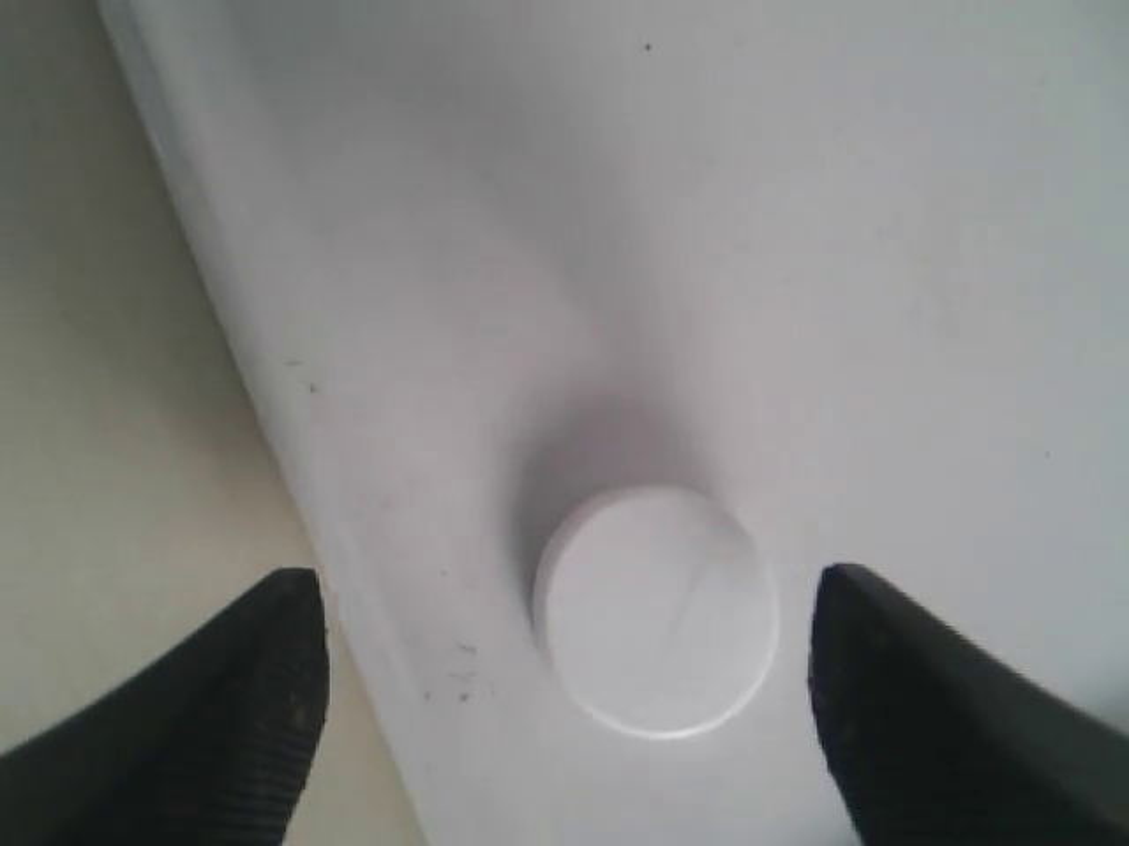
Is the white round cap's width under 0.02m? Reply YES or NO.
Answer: NO
